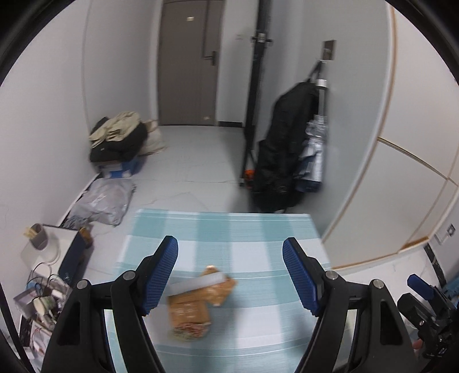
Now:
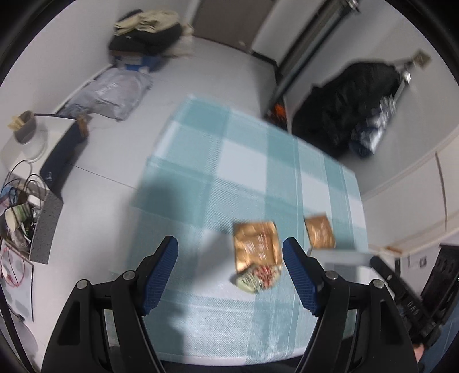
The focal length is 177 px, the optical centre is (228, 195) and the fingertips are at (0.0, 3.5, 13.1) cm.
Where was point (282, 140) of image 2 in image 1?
[213, 221]
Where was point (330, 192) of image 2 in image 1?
[269, 248]
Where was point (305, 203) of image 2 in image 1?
[237, 269]
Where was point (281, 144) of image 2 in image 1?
[212, 225]
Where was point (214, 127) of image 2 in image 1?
[154, 231]
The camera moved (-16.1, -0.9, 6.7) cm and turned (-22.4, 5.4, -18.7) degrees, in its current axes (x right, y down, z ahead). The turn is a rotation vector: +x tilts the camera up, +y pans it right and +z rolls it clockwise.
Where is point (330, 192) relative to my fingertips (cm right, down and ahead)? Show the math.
In image 1: (269, 248)
Lens distortion: too large to triangulate
Depth by eye ≈ 29.9 cm
Right of the camera ≈ 19.5 cm
Down from the camera ≈ -0.6 cm
From the fingertips = (right, down, depth) - fingertips = (19.5, -0.6, 29.9) - (0.0, 3.5, 13.1) = (19.5, -4.1, 16.8) cm
Would the fingertips close on that exact spot? no
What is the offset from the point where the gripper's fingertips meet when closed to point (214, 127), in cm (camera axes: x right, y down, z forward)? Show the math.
In image 1: (154, 231)
Lens distortion: too large to triangulate
Depth by eye ≈ 25.6 cm
Right of the camera ≈ -2.2 cm
Down from the camera ≈ -10.4 cm
From the fingertips = (right, down, depth) - fingertips = (-2.2, -10.4, 25.6) - (0.0, 3.5, 13.1) = (-2.2, -13.9, 12.5) cm
Would the fingertips close on that exact spot? no
